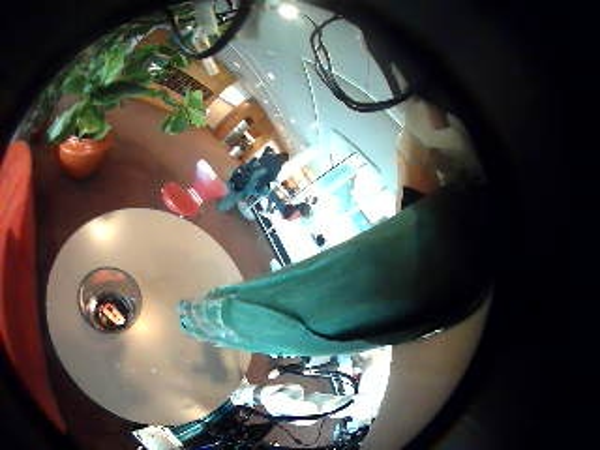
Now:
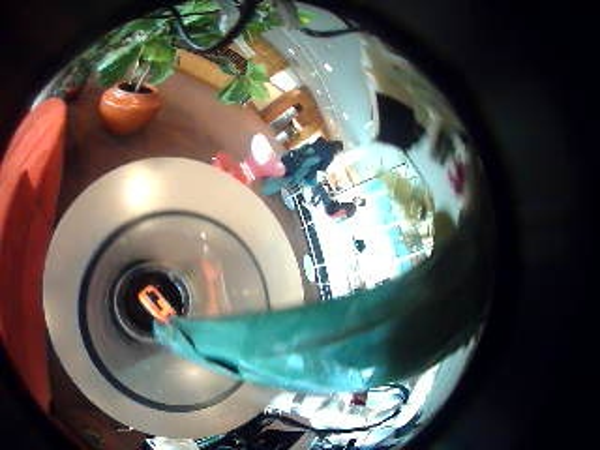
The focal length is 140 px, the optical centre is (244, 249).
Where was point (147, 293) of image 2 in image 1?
[107, 307]
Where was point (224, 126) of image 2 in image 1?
[176, 152]
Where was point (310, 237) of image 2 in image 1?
[273, 241]
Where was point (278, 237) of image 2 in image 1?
[216, 254]
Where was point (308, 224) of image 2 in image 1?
[269, 229]
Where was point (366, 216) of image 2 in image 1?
[323, 211]
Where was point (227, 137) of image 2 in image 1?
[180, 163]
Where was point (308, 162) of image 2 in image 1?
[256, 174]
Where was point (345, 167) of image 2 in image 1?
[302, 168]
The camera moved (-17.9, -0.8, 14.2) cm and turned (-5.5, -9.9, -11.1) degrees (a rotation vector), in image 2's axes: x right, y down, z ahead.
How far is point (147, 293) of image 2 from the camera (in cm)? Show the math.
Same point in image 1: (107, 307)
Lens distortion: too large to triangulate
Depth ~ 16.9 cm
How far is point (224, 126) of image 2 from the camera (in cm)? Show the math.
Same point in image 1: (176, 152)
Lens distortion: too large to triangulate
Depth ~ 224.6 cm
